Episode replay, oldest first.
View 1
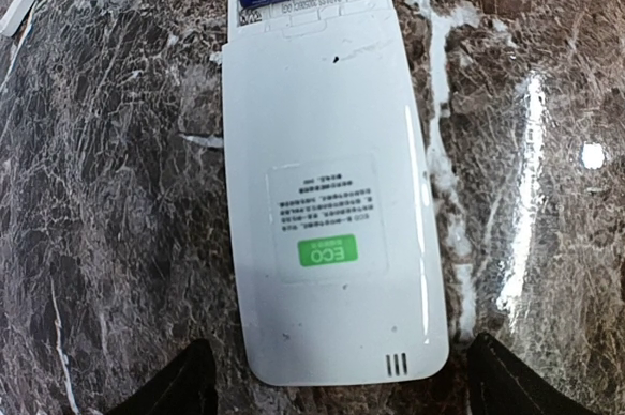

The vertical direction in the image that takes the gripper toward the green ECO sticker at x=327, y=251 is up.
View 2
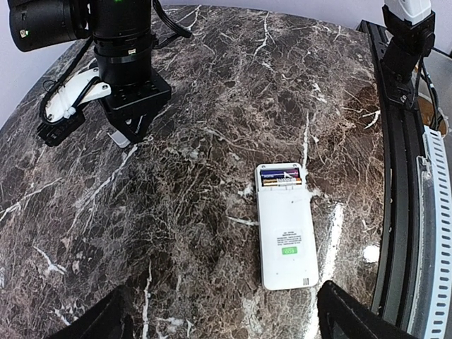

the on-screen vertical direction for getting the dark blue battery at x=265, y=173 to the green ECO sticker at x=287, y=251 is down
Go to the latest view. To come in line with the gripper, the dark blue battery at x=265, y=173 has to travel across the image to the left.
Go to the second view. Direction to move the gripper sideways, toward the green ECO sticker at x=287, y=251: right.
